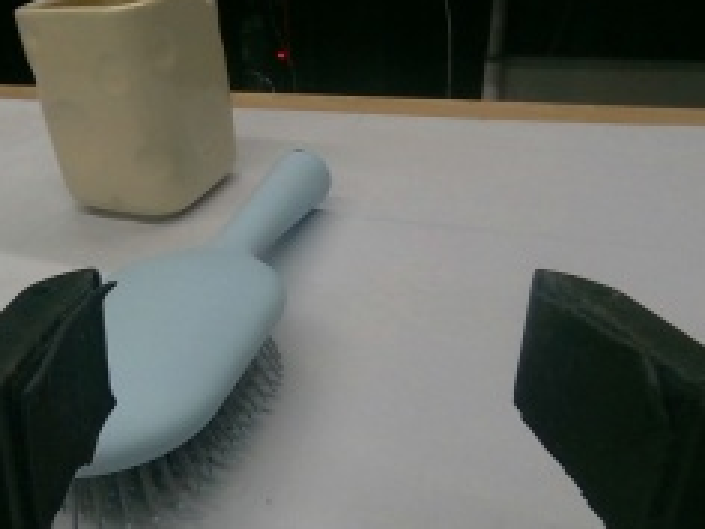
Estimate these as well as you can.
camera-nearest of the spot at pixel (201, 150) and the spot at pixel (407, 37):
the spot at pixel (201, 150)
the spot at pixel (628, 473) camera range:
8.4 centimetres
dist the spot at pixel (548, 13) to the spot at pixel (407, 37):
33.4 centimetres
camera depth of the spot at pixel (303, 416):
20.9 centimetres
